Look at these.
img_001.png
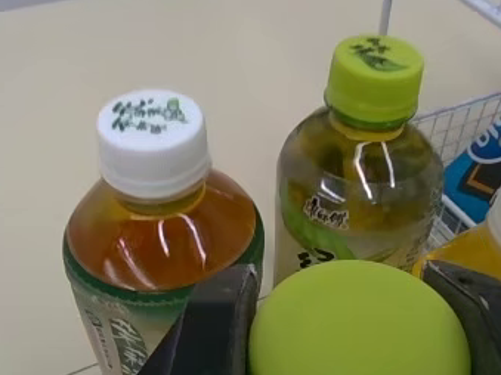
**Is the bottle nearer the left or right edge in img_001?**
left

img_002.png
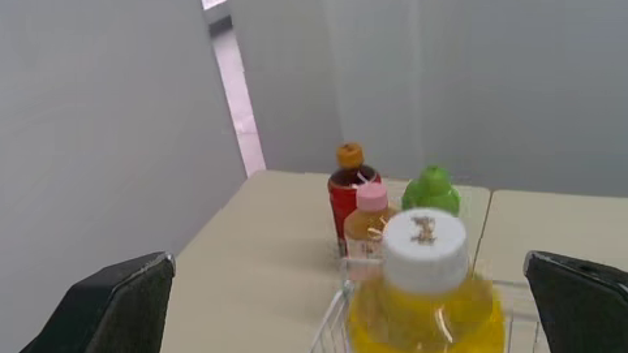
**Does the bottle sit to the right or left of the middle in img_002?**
right

